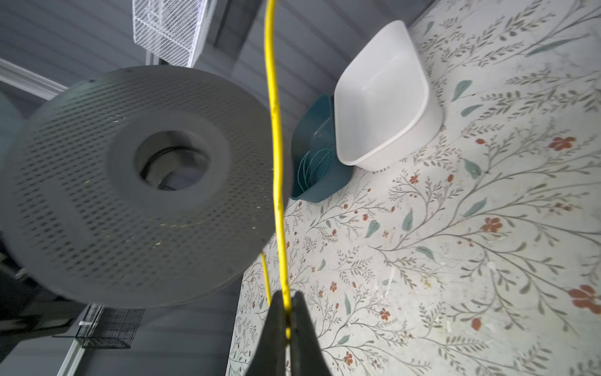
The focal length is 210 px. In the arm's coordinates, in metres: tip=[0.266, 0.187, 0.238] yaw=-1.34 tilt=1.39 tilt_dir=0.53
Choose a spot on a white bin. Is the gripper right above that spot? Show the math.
White bin: pixel (387, 108)
Where the gripper would land: (506, 347)
Offset right in the image ≈ 0.022 m (measured in the arm's xy plane; from this camera angle, the point appears left of the landing spot)
Offset up in the image ≈ 0.346 m
Image right, in the arm's axes = (cos(yaw), sin(yaw)) = (cos(-1.34), sin(-1.34)) = (0.229, -0.973)
Image up, in the arm's axes = (-sin(yaw), cos(yaw)) = (0.973, 0.229)
Move = offset right · image right + offset up · image up = 0.022 · (0.229, -0.973) + 0.346 · (0.973, 0.229) = (0.342, 0.058) m
Goal = tip + move = (0.266, 0.187) + (0.342, 0.058) = (0.608, 0.245) m
Distance to move = √(0.342² + 0.058²) = 0.347 m
Lined up (within 0.02 m)? 0.347 ≥ 0.02, so no
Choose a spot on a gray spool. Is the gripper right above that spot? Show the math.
Gray spool: pixel (117, 242)
Where the gripper would land: (506, 347)
Offset right in the image ≈ -0.070 m
Offset up in the image ≈ 0.038 m
Image right, in the arm's axes = (cos(yaw), sin(yaw)) = (cos(-1.34), sin(-1.34)) = (0.229, -0.973)
Image up, in the arm's axes = (-sin(yaw), cos(yaw)) = (0.973, 0.229)
Move = offset right · image right + offset up · image up = -0.070 · (0.229, -0.973) + 0.038 · (0.973, 0.229) = (0.021, 0.077) m
Goal = tip + move = (0.266, 0.187) + (0.021, 0.077) = (0.287, 0.264) m
Distance to move = √(0.021² + 0.077²) = 0.080 m
Lined up (within 0.02 m)? 0.080 ≥ 0.02, so no
